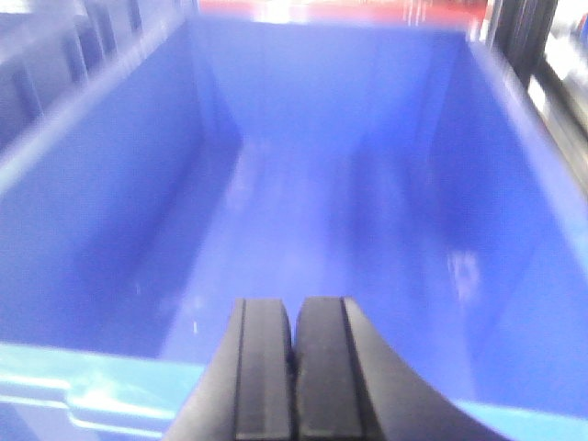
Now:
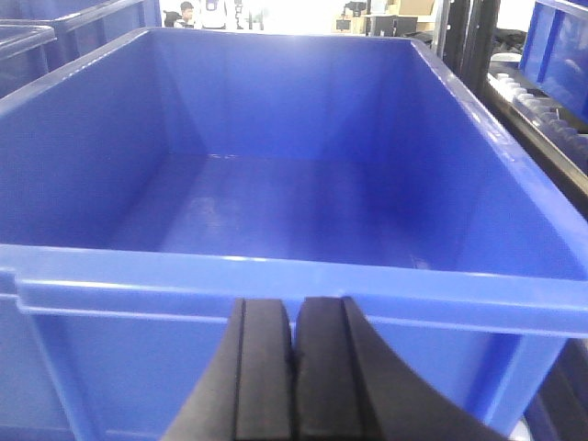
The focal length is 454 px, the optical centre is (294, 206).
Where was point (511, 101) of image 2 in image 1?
[565, 81]
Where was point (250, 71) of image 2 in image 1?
[289, 60]
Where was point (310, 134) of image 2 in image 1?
[349, 125]
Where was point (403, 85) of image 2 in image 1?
[453, 79]
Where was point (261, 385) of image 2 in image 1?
on the gripper
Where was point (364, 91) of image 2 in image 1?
[410, 82]
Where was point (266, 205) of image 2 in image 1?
[303, 206]
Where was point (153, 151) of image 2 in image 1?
[189, 143]
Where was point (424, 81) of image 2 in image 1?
[478, 85]
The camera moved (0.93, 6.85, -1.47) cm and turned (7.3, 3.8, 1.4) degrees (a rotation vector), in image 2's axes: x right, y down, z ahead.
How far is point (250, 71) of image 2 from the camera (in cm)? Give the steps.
Match in image 1: (289, 60)
Lens distortion: small
With the camera's turn undone = (289, 60) rotated by (-7.3, -3.8, -1.4) degrees = (257, 122)
Shift in y = 122 − 71 = 51 px
Pixels from centre = 122 − 206 = -84 px
Depth = (focal length × move down − pixels from centre × move ahead) ÷ shift = (454 × 6.85 − (-84) × (-1.47)) ÷ 51 = (3109.9 − 123.48) ÷ 51 = 2986.42 ÷ 51 = 58.6 cm
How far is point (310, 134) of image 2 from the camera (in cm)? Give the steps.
Match in image 1: (349, 125)
Lens distortion: small
With the camera's turn undone = (349, 125) rotated by (-7.3, -3.8, -1.4) degrees = (317, 183)
Shift in y = 183 − 134 = 49 px
Pixels from centre = 183 − 206 = -23 px
Depth = (focal length × move down − pixels from centre × move ahead) ÷ shift = (454 × 6.85 − (-23) × (-1.47)) ÷ 49 = (3109.9 − 33.81) ÷ 49 = 3076.09 ÷ 49 = 62.8 cm
